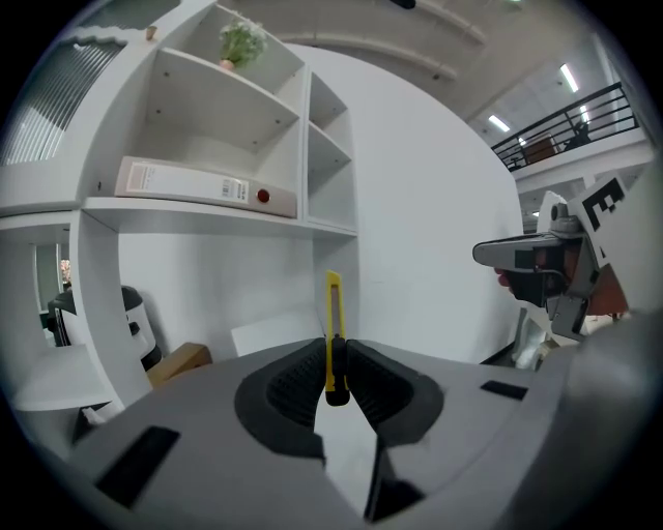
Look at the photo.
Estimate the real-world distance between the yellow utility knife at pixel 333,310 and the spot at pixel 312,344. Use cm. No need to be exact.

3 centimeters

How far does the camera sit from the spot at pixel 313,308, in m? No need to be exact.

0.73 meters

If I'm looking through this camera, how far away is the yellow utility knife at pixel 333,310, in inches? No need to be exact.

5 inches

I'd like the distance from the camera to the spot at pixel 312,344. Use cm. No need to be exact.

10 centimeters

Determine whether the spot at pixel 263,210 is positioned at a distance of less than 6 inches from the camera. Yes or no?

no

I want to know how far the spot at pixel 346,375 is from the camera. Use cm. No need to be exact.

10 centimeters

